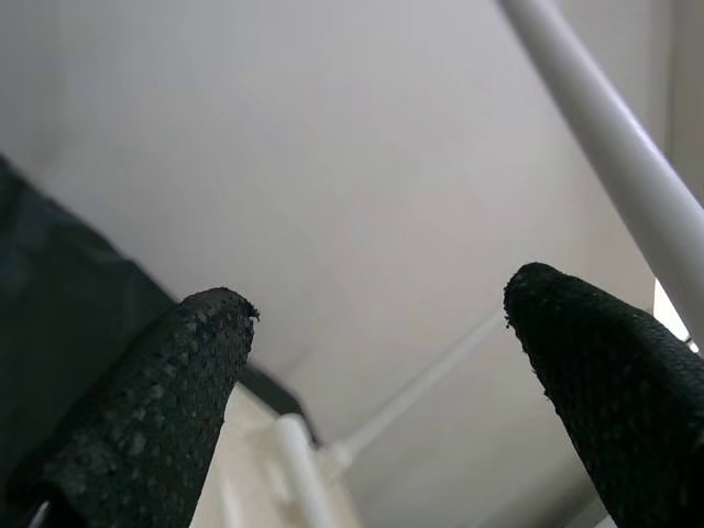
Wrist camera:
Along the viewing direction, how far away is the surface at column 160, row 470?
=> 60 millimetres
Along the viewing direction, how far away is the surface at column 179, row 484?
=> 65 millimetres
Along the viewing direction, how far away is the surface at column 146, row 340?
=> 75 millimetres
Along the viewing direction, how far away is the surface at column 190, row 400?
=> 69 millimetres
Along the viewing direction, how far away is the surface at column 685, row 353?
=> 62 millimetres
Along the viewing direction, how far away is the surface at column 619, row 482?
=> 65 millimetres
